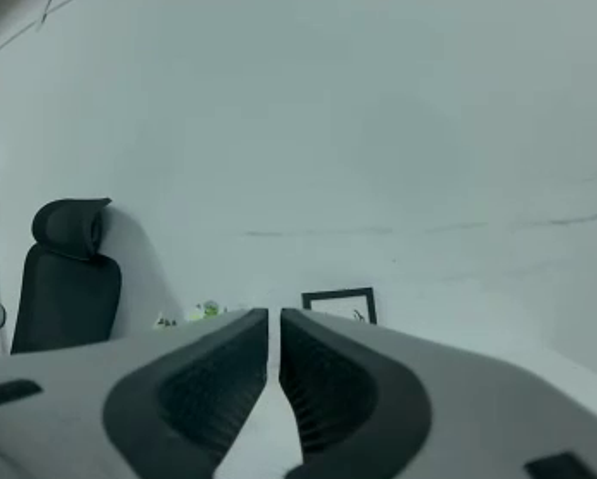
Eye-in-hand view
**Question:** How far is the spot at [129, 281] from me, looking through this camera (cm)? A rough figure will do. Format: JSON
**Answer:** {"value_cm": 64}

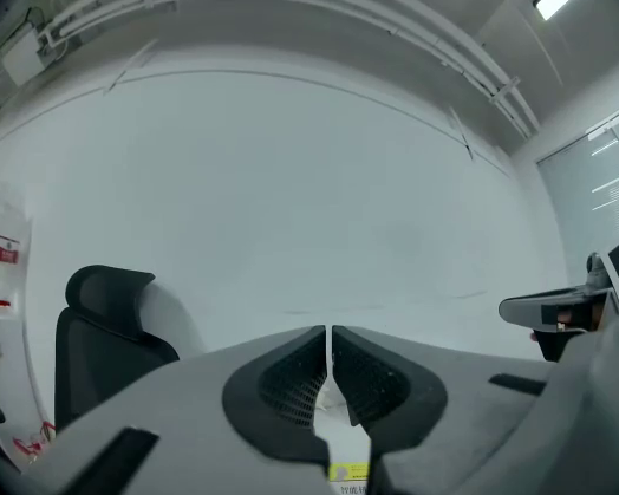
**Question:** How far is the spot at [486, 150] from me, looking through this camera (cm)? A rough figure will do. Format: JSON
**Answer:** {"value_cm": 112}

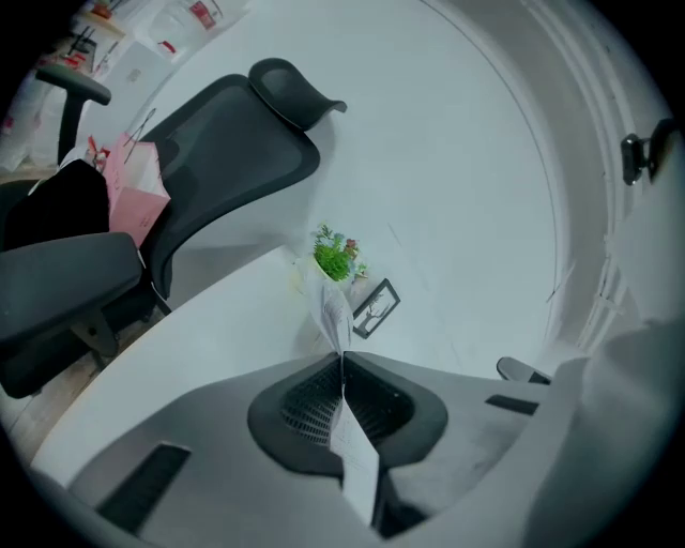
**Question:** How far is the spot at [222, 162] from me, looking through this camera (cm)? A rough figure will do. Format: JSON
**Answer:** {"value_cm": 30}

